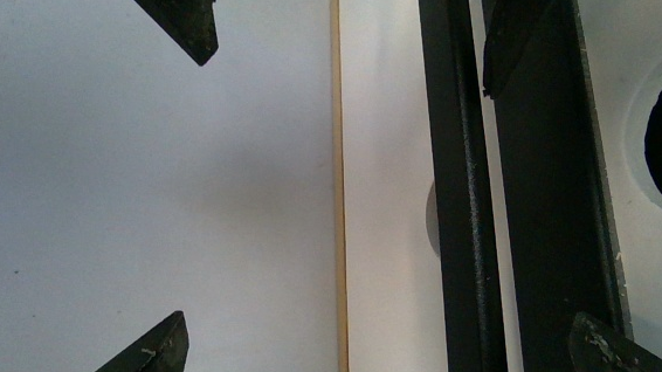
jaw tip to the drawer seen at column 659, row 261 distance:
6.2 cm
